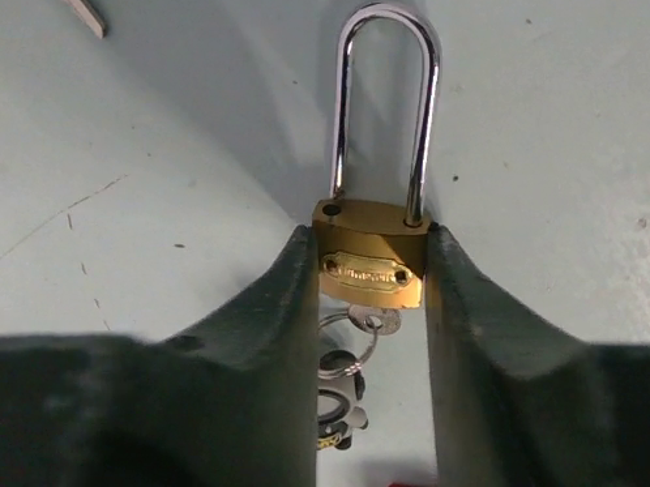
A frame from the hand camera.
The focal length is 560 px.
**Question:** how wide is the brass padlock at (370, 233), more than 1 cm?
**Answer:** Yes.

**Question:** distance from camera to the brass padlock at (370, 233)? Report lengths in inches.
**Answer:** 5.4 in.

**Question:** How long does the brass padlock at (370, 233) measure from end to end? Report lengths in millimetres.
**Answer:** 75 mm.

